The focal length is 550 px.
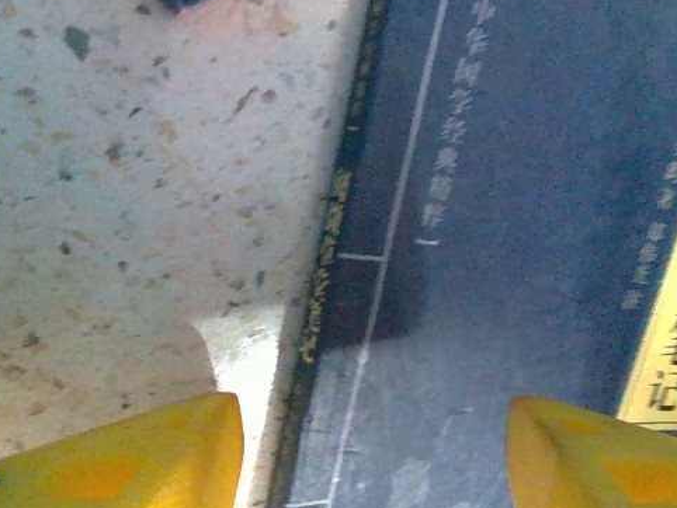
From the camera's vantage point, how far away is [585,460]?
0.221 ft

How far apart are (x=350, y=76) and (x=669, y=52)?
7.2 cm

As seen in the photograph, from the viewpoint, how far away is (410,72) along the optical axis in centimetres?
9.2

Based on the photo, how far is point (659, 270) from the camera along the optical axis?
128 mm

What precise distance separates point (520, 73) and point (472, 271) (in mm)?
39

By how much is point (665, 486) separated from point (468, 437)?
0.055 metres

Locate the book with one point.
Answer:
(534,240)

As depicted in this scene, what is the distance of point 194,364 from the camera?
3.85 inches

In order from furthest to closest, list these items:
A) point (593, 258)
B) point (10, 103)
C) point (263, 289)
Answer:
1. point (593, 258)
2. point (263, 289)
3. point (10, 103)

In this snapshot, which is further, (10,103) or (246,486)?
(246,486)

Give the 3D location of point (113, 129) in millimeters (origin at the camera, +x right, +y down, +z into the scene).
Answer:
(-33, -18, 81)

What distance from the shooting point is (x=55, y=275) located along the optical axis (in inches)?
3.31

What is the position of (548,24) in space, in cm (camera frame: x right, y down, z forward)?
(4.0, -4.3, 9.8)

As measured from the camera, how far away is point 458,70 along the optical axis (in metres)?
0.094

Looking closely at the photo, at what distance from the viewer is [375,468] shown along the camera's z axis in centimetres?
11.5

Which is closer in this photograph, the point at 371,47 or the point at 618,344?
the point at 371,47

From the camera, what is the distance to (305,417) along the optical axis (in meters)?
0.105

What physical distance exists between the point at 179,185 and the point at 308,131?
0.023 m
